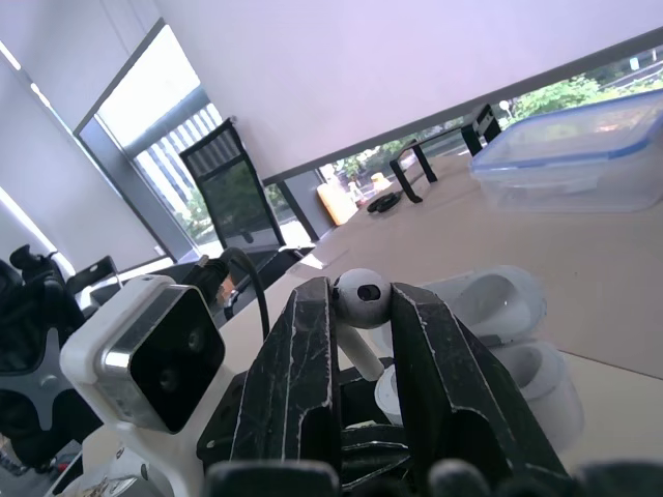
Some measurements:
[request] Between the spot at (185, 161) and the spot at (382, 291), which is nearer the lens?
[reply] the spot at (382, 291)
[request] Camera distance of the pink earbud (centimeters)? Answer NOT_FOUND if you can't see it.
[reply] NOT_FOUND
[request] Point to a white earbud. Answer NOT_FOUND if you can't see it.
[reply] (362, 295)
